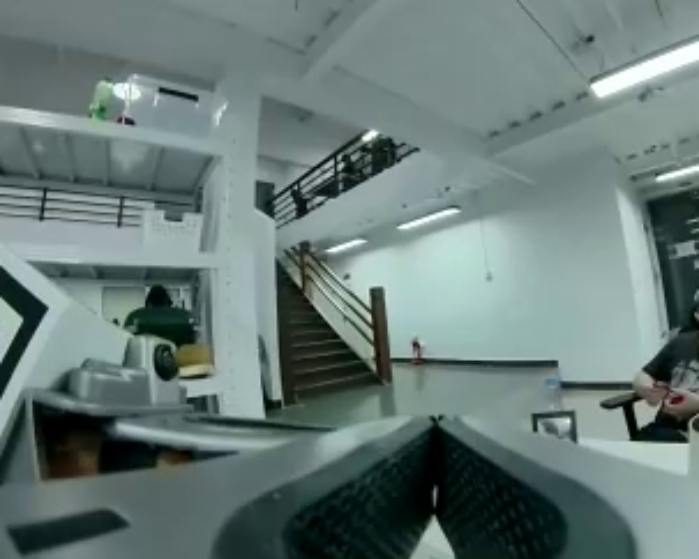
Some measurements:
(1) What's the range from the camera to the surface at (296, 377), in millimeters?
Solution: 4183 mm
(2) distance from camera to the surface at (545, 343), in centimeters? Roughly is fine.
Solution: 388 cm
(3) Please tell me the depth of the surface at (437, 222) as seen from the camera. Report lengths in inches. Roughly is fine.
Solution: 211 in
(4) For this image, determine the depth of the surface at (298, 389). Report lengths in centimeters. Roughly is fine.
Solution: 404 cm
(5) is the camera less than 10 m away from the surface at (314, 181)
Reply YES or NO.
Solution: YES
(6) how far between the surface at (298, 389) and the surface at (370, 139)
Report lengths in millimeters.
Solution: 3678 mm
